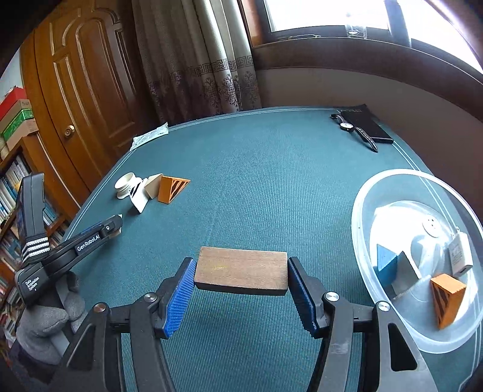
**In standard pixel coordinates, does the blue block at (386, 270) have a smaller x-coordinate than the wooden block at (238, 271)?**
no

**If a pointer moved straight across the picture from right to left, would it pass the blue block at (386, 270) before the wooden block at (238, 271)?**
yes

